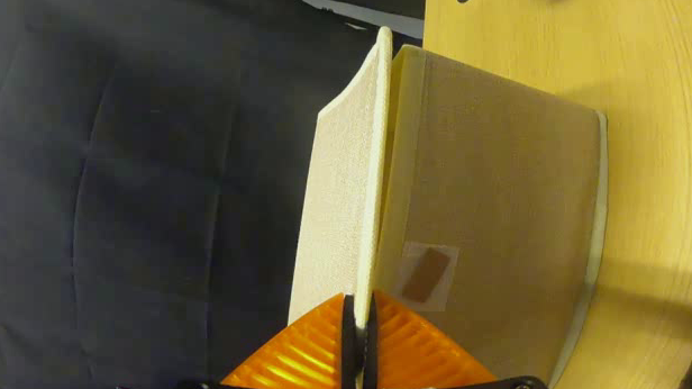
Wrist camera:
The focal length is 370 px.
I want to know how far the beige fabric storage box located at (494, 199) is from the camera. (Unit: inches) 7.0 inches
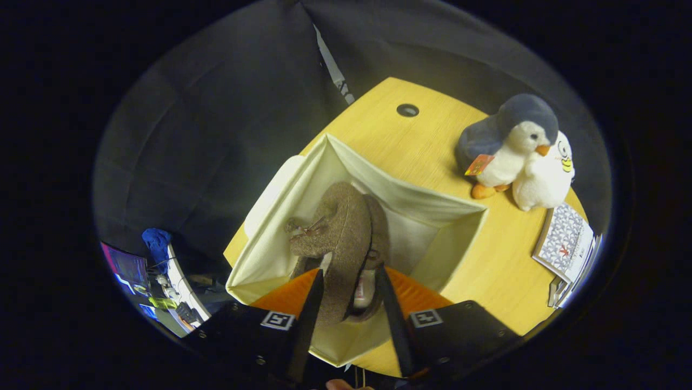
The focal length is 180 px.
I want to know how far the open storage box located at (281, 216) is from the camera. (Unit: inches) 7.9 inches
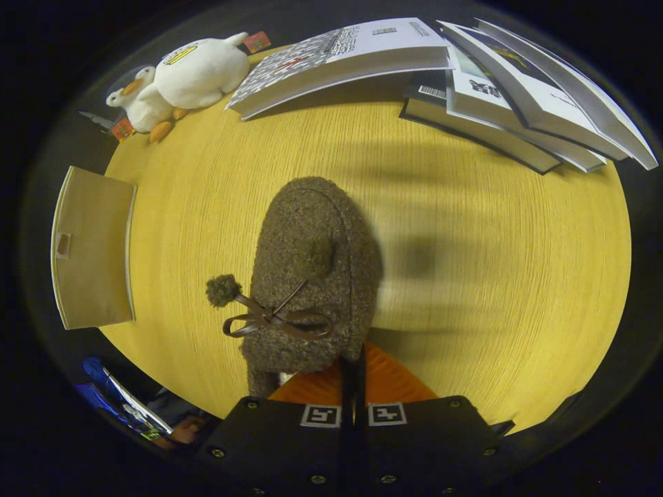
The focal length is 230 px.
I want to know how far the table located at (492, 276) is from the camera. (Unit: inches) 6.2 inches
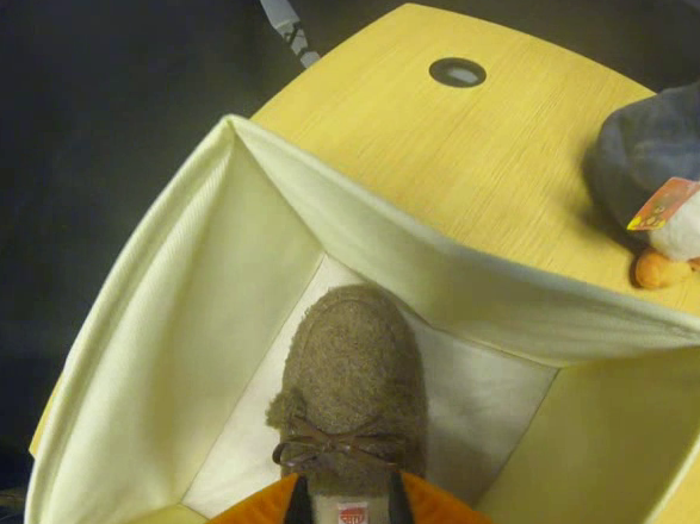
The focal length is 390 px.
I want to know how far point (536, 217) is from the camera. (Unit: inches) 11.1 inches
